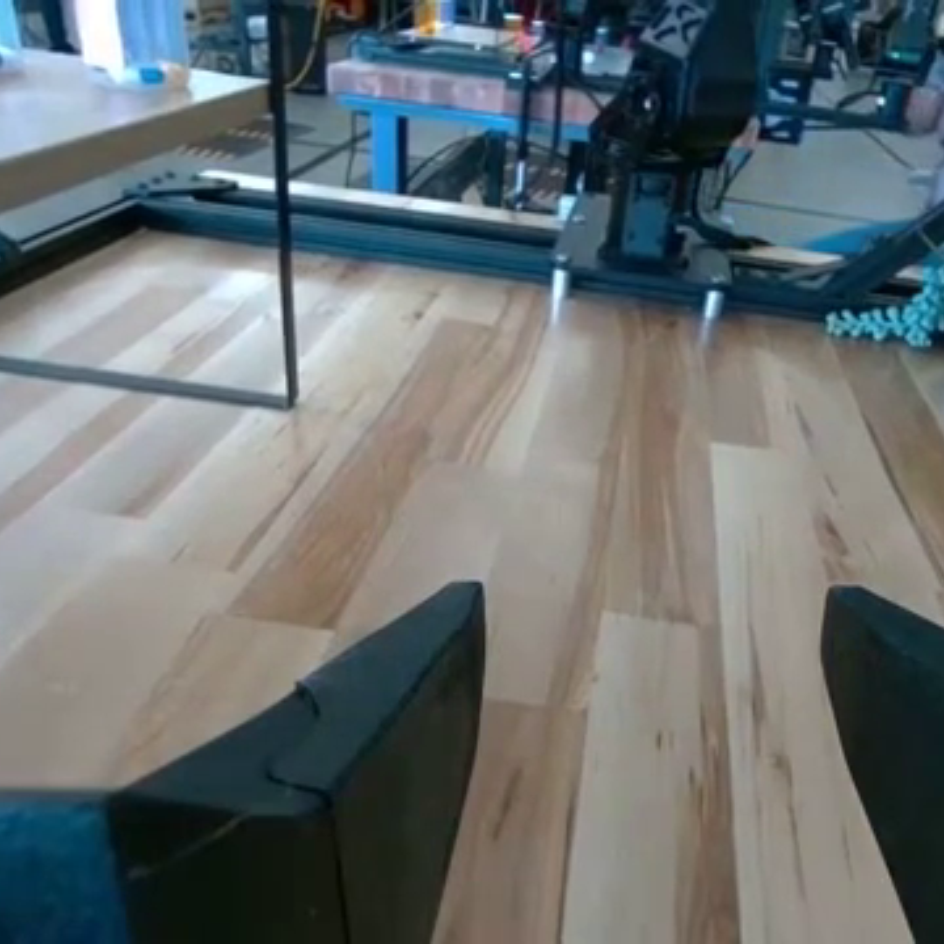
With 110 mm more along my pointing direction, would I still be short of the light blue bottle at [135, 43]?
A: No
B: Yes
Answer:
B
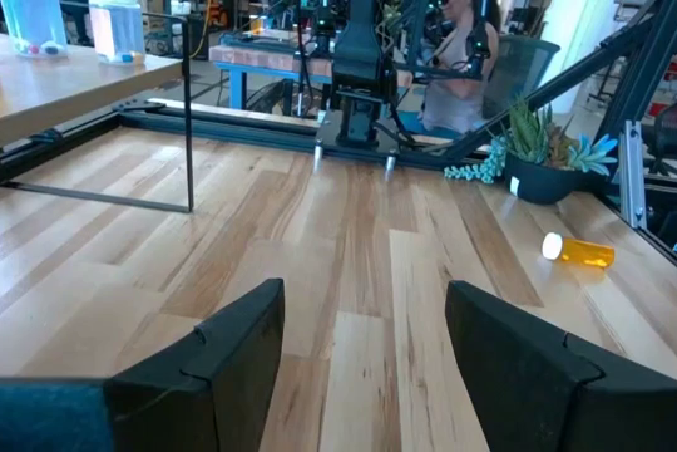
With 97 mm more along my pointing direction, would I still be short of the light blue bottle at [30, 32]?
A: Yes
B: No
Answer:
A
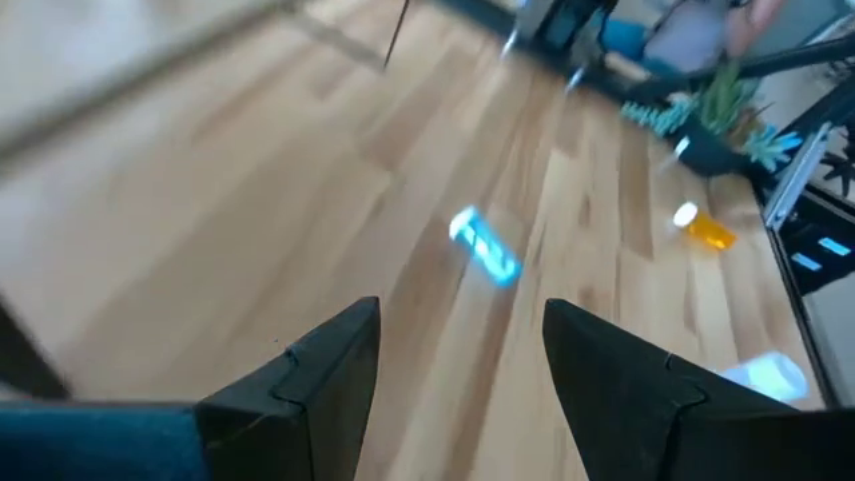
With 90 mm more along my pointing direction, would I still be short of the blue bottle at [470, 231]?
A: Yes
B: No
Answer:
A
